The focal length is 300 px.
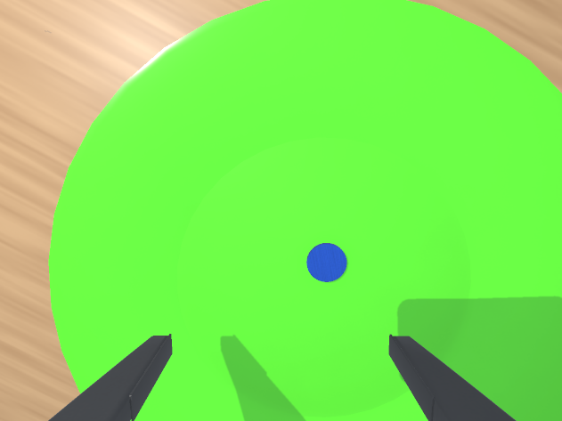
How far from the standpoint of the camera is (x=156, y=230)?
0.454 ft

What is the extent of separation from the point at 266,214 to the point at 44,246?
11.4cm

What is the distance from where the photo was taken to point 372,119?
0.132 metres

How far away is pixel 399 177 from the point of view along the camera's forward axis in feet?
0.456

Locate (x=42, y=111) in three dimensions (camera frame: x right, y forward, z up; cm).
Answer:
(-11.4, 13.9, 4.7)

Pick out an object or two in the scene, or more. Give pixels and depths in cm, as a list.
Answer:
- plate [362,169]: 13.8 cm
- coin [326,262]: 14.2 cm

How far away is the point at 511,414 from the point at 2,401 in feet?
0.860

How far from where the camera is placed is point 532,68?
0.118 meters

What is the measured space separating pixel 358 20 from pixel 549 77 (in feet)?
0.304

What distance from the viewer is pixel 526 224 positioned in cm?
13.5

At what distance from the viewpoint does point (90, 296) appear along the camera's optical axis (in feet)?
0.443

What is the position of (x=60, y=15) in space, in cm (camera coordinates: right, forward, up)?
(-10.1, 13.3, 8.9)

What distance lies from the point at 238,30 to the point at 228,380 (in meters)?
0.163

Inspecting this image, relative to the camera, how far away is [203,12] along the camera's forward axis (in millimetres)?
133

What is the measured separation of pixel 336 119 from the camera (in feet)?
0.436
